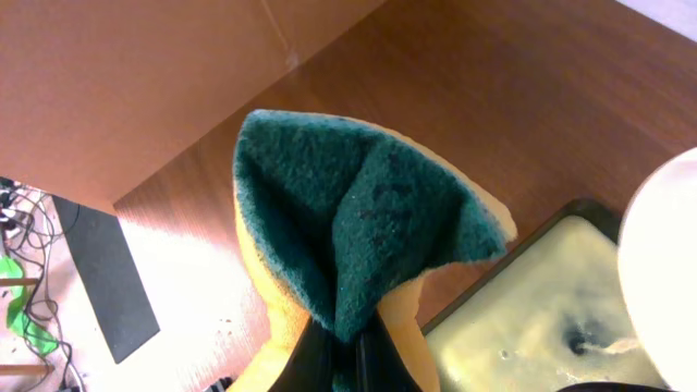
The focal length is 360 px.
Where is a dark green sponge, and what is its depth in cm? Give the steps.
Position in the image: (362, 216)
Opposite edges: (260, 250), (423, 155)
Span in pixels = sqrt((423 - 260)^2 + (250 - 155)^2) = 189 px
Real span: about 4.6 cm
Distance from the camera = focal length * real span / span in pixels = 360 * 4.6 / 189 = 8.8 cm
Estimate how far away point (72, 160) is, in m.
0.49
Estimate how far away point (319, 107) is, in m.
0.56
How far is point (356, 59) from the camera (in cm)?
58.8
